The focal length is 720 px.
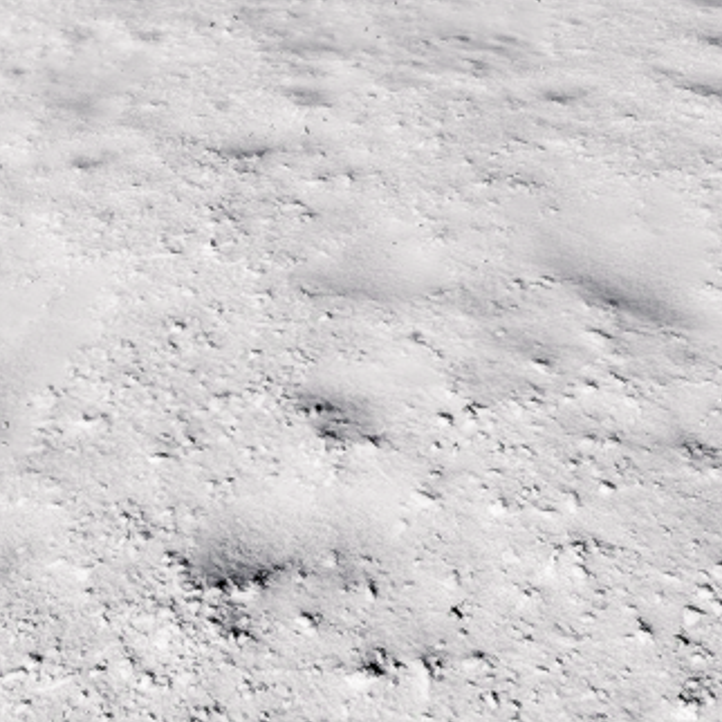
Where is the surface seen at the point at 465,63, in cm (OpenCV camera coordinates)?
(104, -278, 751)

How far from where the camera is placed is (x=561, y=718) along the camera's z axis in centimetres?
262

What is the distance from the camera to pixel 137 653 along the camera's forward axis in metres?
3.10

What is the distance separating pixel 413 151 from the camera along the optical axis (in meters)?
6.27

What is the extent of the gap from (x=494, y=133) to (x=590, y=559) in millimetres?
4236

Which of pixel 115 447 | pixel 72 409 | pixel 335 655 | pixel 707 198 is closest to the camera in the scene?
pixel 335 655

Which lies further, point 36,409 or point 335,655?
point 36,409

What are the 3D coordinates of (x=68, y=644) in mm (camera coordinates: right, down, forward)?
(-1335, 1304, 3185)

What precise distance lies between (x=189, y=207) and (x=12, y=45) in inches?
182

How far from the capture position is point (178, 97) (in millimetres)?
7550

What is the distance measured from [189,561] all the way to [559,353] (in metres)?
2.39

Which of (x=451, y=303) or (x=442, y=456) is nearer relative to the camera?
(x=442, y=456)

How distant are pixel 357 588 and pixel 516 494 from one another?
0.93 m

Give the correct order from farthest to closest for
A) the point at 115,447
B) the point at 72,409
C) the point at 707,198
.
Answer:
the point at 707,198
the point at 72,409
the point at 115,447

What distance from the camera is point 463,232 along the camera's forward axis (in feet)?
17.4

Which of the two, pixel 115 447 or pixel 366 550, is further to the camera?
pixel 115 447

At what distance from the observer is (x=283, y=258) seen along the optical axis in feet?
17.3

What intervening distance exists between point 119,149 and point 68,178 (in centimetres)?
56

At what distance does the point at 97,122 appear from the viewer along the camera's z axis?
7.34 metres

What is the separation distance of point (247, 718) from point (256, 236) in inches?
142

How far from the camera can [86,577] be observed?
345 cm

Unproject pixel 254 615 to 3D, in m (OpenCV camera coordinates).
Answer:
(-0.49, 1.17, 3.16)

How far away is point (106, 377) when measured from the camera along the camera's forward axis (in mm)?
4563
